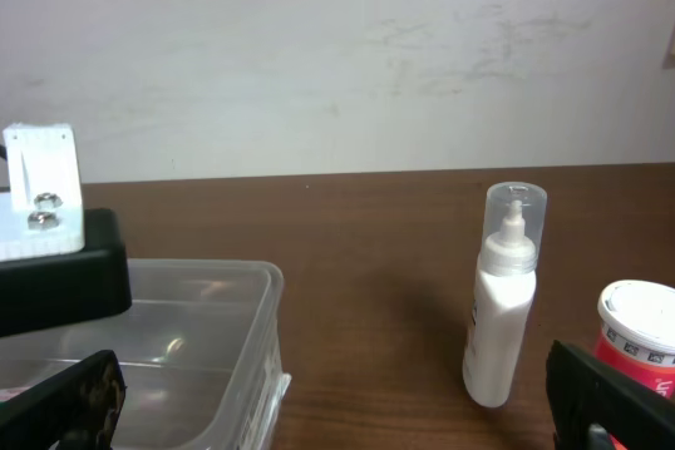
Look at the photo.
Of the two objects the white spray bottle and the container at (193, 341), the farther one from the fingertips is the container.
If the white spray bottle were picked up and set down at the white cap at (651, 312), it would have traveled across the image to the right.
the depth move for the container at (193, 341) to reach the white cap at (651, 312), relative to the camera, is closer
